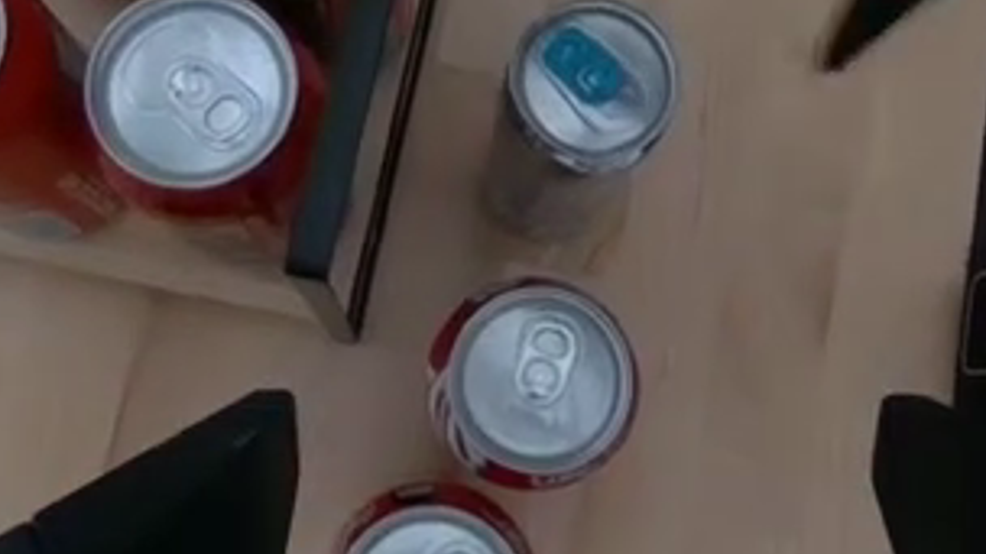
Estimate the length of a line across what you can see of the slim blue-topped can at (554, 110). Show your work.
Real size: about 4.6 cm
Opposite edges: (506, 86), (642, 154)
Size in the image = sqrt((642 - 506)^2 + (154 - 86)^2) = 152 px
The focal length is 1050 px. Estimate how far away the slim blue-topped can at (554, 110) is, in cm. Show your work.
Depth = focal length * real size / size in the image = 1050 * 4.6 / 152 = 31.8 cm
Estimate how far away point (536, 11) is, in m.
0.456
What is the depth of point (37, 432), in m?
0.414
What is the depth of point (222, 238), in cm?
30.5
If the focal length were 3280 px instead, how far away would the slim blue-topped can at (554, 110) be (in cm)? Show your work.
Depth = focal length * real size / size in the image = 3280 * 4.6 / 152 = 99.3 cm
